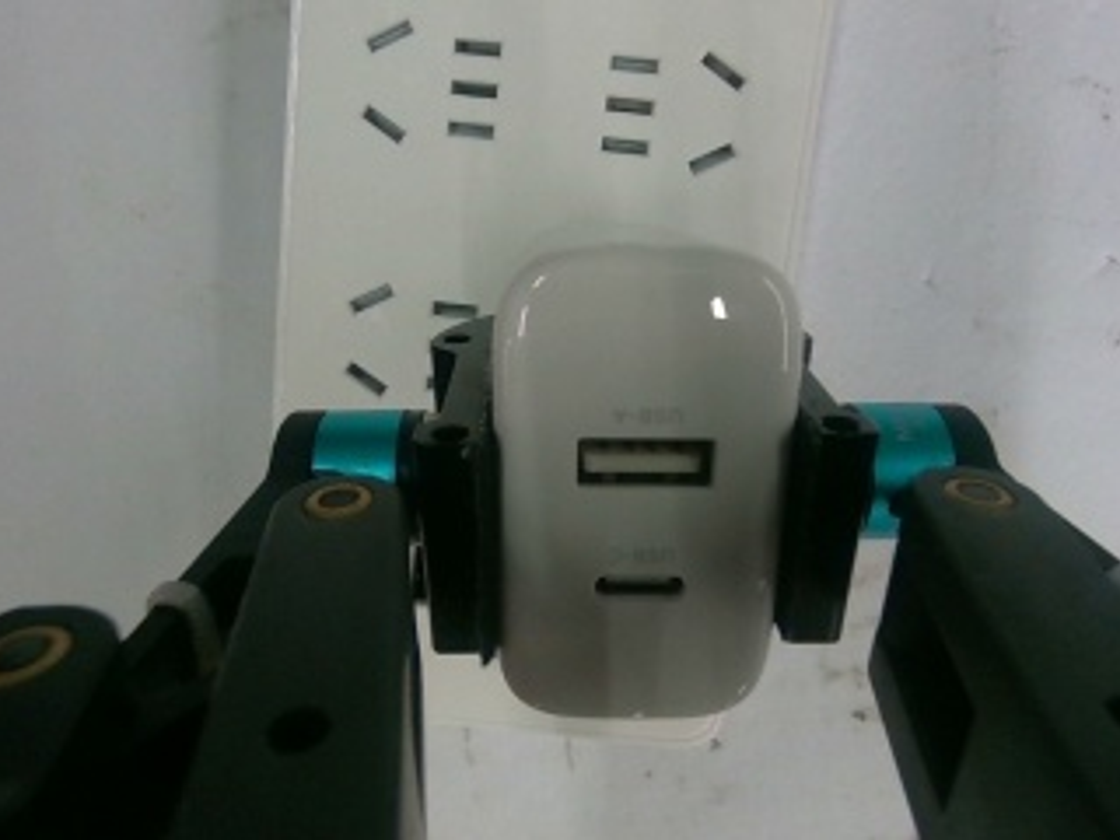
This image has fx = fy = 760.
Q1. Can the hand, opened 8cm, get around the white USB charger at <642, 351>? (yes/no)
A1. yes

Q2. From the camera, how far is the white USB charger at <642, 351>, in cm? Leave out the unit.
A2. 8.7

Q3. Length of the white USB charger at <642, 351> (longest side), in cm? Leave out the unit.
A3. 5.9

